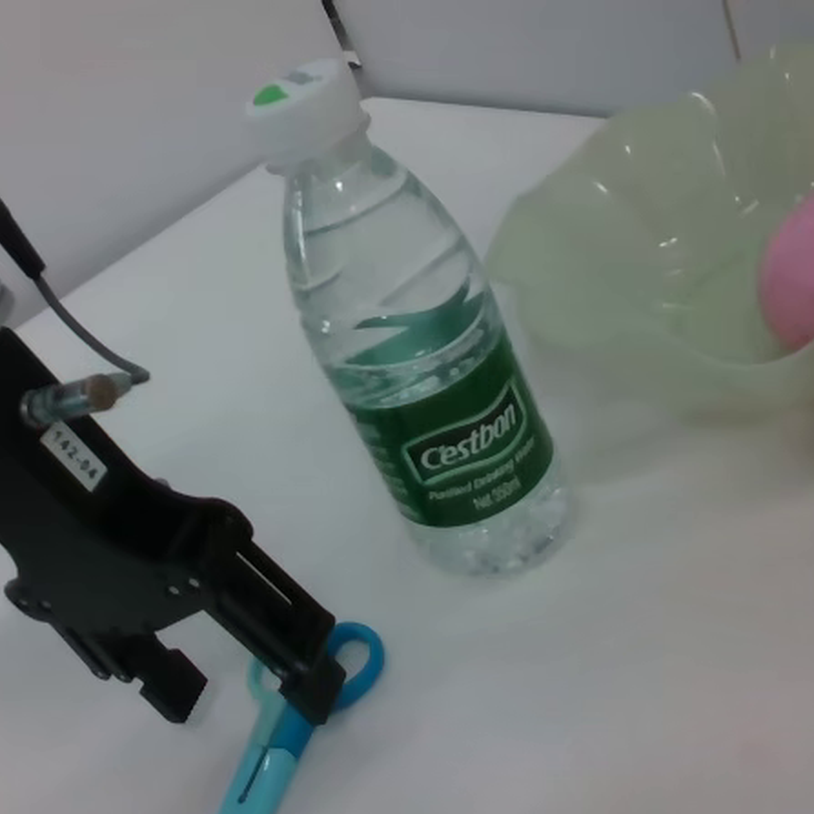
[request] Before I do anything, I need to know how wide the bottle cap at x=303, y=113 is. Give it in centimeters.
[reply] 3.1 cm
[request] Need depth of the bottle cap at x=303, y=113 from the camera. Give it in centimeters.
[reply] 30.3 cm
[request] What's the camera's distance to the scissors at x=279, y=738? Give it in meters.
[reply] 0.362 m
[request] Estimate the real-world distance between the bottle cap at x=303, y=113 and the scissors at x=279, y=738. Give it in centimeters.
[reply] 19.7 cm
